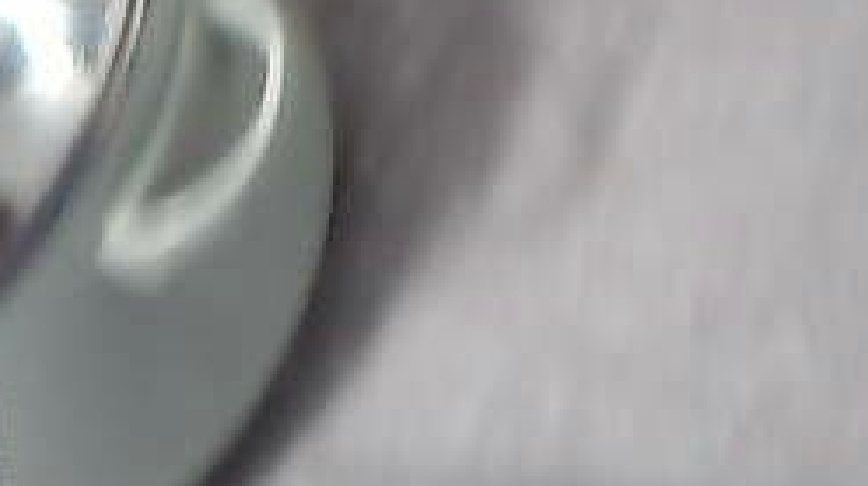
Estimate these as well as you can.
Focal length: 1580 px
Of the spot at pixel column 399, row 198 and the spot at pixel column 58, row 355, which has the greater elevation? It's the spot at pixel column 58, row 355.
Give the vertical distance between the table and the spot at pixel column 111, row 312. Its height is 10.2cm.
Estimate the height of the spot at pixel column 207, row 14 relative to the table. It's 11.5cm up.
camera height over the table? It's 42.0cm up.
